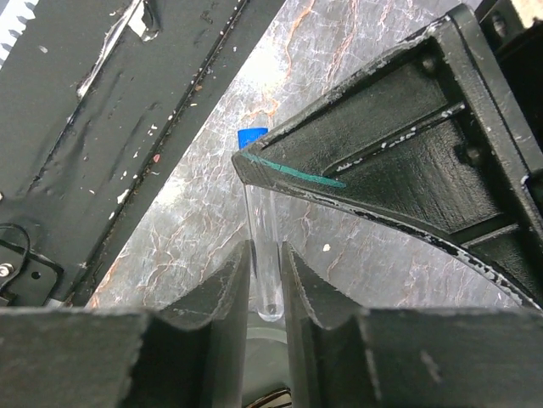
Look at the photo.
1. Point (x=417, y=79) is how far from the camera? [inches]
4.0 inches
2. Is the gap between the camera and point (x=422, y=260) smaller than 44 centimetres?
yes
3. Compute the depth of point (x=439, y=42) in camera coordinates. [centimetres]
8.8 centimetres
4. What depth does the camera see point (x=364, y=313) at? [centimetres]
3.4 centimetres
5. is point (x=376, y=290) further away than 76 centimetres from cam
no
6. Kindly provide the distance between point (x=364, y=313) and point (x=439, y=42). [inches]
3.3 inches
